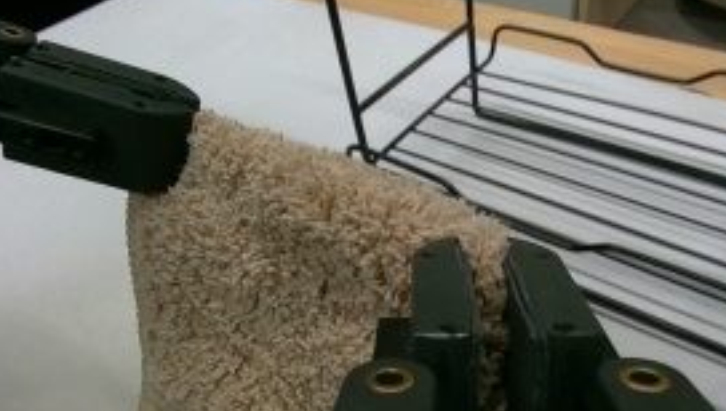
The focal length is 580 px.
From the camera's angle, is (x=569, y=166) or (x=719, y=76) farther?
(x=719, y=76)

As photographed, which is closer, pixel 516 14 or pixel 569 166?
pixel 569 166

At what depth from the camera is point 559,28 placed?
1.610 feet

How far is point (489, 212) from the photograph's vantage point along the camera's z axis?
0.31m

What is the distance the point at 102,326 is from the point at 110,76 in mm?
183

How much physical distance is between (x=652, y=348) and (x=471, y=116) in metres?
0.20

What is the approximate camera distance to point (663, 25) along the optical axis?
1.62 meters

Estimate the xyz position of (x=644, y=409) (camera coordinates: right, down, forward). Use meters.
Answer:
(0.030, 0.022, 0.058)

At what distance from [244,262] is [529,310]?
85 mm

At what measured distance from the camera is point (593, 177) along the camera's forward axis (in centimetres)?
31.7

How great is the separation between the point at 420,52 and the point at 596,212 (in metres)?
0.22

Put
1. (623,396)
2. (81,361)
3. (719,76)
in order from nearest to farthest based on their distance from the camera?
1. (623,396)
2. (81,361)
3. (719,76)

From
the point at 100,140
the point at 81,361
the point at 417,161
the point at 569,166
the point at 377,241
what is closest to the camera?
the point at 377,241

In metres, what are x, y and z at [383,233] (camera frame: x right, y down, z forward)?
(0.004, 0.005, 0.109)

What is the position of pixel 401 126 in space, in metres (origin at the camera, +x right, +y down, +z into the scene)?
(0.026, -0.051, 0.385)

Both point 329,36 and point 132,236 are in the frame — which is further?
point 329,36

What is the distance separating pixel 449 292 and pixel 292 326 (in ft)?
0.20

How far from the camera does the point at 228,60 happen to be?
1.636 feet

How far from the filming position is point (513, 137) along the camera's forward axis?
0.36 m

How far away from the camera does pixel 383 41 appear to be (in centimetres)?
47.9

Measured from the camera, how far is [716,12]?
162.1 cm

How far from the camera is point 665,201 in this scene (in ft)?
0.96

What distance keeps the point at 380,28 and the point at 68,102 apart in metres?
0.39
